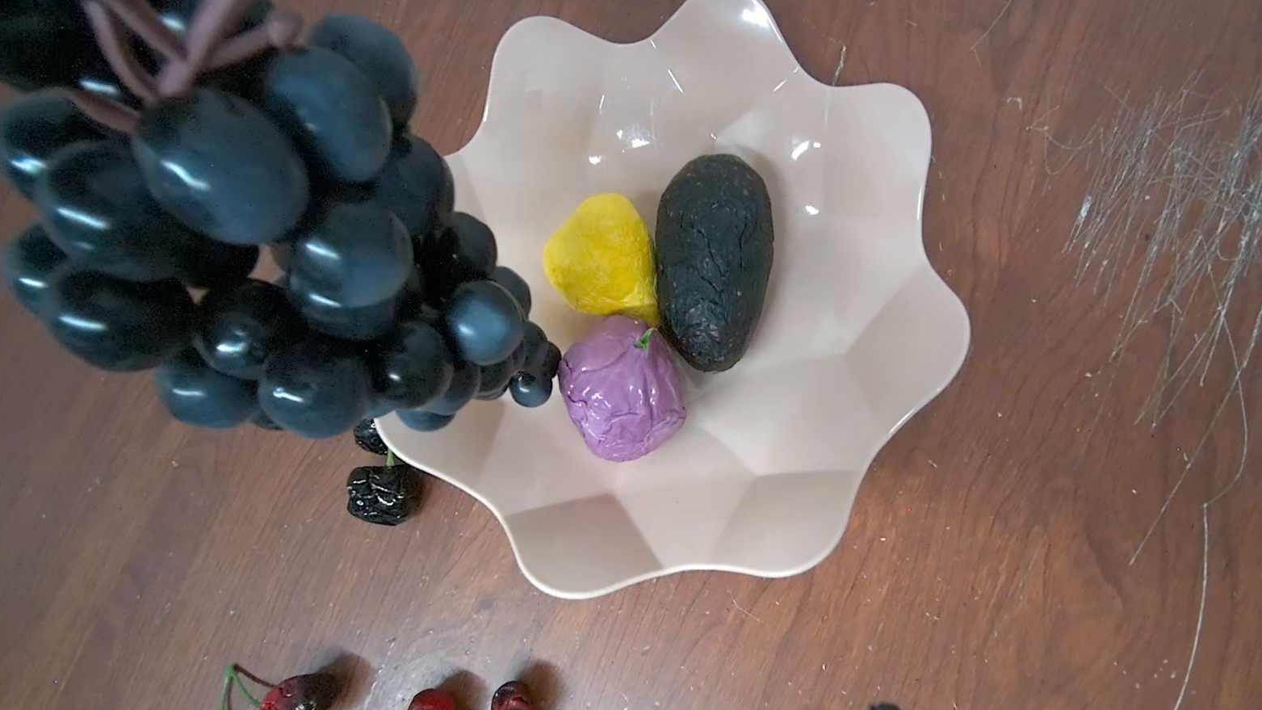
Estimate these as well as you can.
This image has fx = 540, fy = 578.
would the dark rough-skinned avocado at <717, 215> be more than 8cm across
No.
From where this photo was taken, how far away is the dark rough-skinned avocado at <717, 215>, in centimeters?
23.1
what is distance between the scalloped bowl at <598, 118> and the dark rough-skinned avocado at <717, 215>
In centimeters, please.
9.3
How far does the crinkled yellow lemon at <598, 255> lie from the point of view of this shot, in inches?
9.5
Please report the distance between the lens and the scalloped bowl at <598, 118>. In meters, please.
0.271
